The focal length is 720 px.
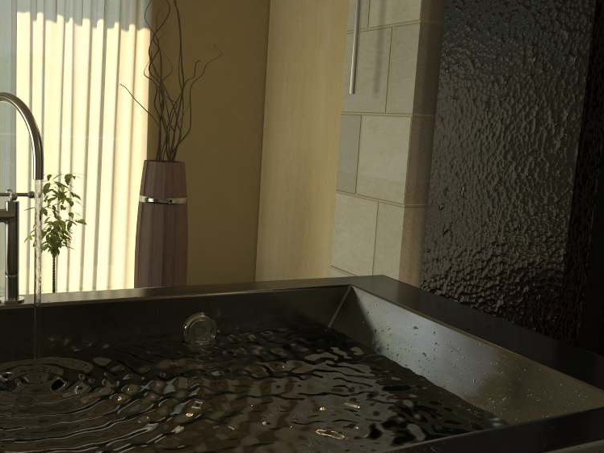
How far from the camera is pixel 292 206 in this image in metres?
3.90

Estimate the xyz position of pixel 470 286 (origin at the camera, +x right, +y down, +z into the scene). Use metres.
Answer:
(0.52, 0.18, 2.22)

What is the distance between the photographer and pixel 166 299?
1.73 meters

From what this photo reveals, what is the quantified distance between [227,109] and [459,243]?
2.17m

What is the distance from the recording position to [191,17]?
3.91 metres

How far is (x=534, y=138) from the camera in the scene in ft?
6.51

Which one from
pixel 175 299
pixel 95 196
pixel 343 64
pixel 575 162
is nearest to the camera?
pixel 175 299

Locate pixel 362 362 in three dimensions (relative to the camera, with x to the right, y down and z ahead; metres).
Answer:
(0.14, 0.32, 1.68)

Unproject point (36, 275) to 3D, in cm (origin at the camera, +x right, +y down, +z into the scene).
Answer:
(-52, 10, 140)

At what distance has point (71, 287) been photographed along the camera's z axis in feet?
12.4

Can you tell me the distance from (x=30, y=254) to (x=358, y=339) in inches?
93.3

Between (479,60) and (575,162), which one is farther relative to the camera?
(479,60)

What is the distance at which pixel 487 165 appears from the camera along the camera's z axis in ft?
7.04

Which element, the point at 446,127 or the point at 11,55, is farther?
the point at 11,55

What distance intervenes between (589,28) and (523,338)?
32.4 inches

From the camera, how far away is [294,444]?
48.5 inches

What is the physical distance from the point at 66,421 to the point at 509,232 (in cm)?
134

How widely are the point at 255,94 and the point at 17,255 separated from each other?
2726mm

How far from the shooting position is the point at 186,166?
4.02 meters

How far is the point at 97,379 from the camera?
147 cm

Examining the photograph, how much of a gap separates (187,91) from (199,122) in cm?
18

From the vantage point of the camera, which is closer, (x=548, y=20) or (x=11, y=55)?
(x=548, y=20)

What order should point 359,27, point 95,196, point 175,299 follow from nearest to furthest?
point 175,299, point 359,27, point 95,196
